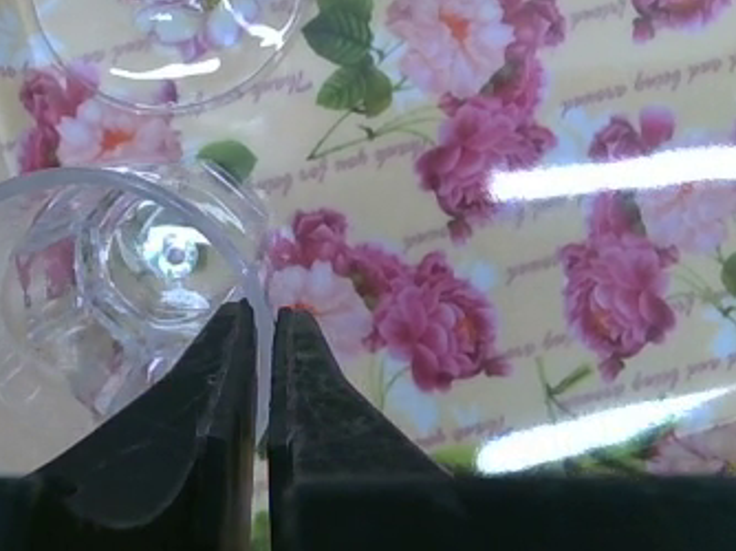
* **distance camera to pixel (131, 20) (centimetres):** 21.4
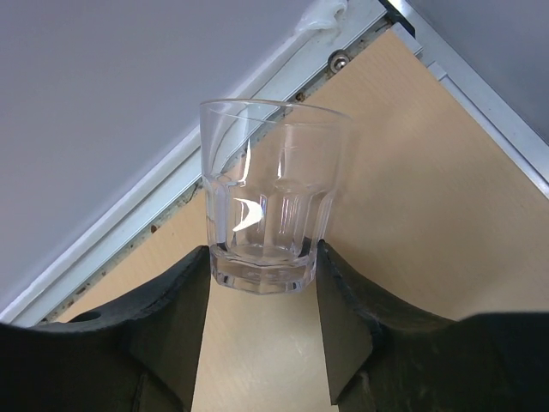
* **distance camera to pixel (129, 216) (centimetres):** 24.3
